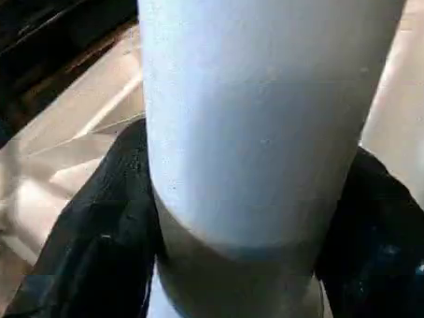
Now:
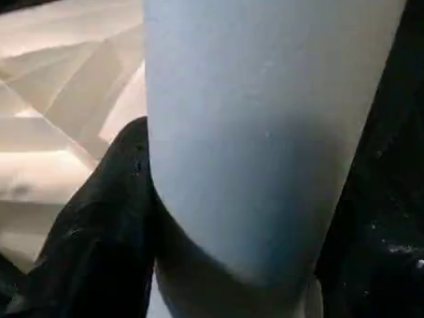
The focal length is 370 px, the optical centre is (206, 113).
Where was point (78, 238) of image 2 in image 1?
on the gripper
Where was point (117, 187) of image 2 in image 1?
on the gripper
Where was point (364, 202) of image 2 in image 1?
on the gripper
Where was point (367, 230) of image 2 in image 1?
on the gripper
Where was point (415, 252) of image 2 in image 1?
on the gripper
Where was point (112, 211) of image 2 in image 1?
on the gripper
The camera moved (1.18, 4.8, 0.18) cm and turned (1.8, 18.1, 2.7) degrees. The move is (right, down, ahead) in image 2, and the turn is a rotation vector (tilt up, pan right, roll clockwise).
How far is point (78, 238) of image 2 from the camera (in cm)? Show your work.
In image 1: it moves with the camera, so can't triangulate
Estimated depth ≈ 5.3 cm
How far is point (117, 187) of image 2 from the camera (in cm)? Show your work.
In image 1: it moves with the camera, so can't triangulate
Estimated depth ≈ 6.4 cm
